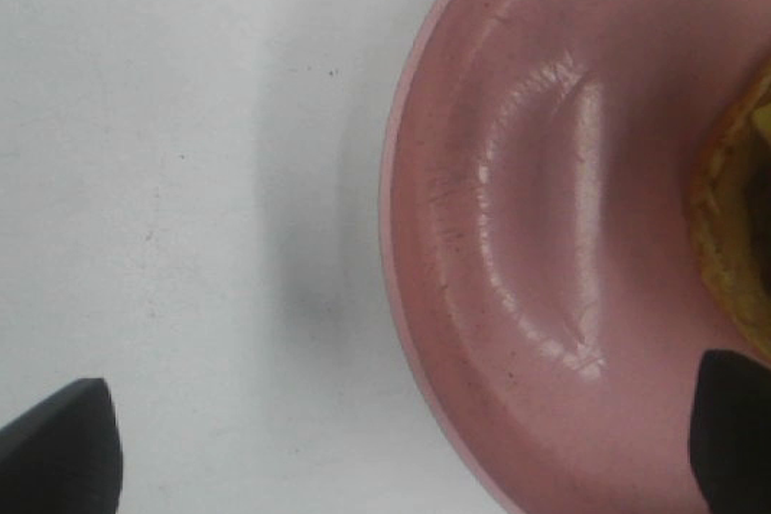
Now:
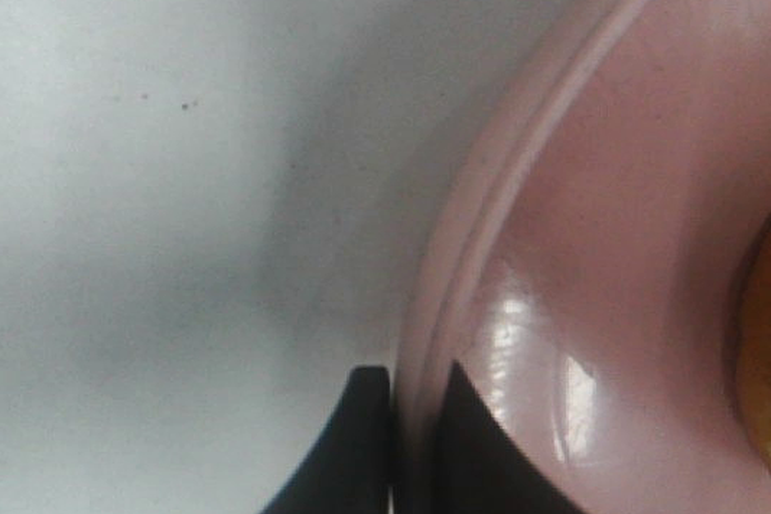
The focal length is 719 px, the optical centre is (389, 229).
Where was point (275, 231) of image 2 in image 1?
[370, 148]
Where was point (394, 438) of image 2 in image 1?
on the gripper
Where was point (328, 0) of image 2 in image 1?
[398, 6]
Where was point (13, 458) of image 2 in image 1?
[216, 286]
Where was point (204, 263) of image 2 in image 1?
[327, 167]
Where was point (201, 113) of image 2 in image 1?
[325, 74]
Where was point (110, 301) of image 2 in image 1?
[273, 188]
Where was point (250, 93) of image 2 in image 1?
[353, 61]
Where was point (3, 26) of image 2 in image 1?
[224, 30]
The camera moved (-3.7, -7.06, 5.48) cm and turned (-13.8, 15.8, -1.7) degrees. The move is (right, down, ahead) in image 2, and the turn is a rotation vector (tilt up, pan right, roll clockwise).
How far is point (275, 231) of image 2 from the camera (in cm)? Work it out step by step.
Match in image 1: (370, 148)
Lens distortion: small
With the camera's turn undone = (370, 148) rotated by (13.8, -15.8, 1.7) degrees = (162, -50)
Parallax in y = -50 - 231 = -281 px
Pixels from centre = -50 - 229 = -279 px
Depth = (focal length × move down - pixels from centre × move ahead) / parallax = (719 × (-7.06) - (-279) × 5.48) / (-281) = (-5076.14 - (-1528.92)) / (-281) = -3547.22 / (-281) = 12.6 cm
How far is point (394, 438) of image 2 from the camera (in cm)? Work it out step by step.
Match in image 1: it moves with the camera, so can't triangulate
Depth by eye ≈ 9.6 cm
